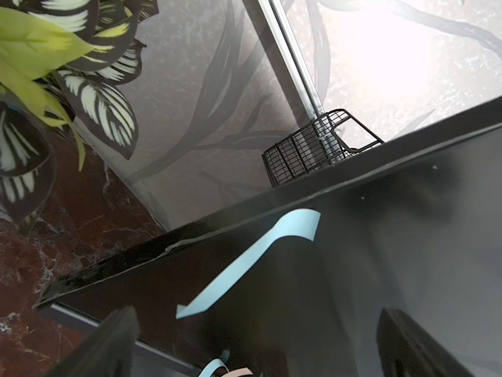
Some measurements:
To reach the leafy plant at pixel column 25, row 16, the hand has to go left.
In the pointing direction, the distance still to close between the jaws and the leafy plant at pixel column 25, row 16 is 9.0 cm.
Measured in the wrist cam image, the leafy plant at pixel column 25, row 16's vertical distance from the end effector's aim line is 8.3 cm up.
